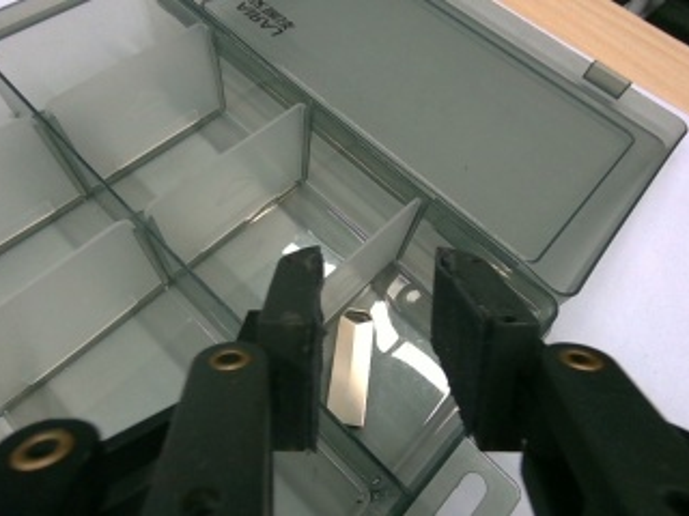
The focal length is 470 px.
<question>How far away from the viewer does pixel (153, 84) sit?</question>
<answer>About 6.4 inches.</answer>
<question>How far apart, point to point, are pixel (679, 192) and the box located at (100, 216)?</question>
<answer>About 9.3 inches.</answer>
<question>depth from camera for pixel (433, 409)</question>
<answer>About 5.9 inches.</answer>
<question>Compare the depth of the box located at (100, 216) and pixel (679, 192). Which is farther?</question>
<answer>Pixel (679, 192).</answer>
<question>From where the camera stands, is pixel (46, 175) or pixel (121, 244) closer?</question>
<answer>Pixel (121, 244).</answer>
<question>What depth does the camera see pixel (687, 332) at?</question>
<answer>About 6.9 inches.</answer>
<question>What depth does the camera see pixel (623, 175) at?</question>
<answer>About 7.6 inches.</answer>
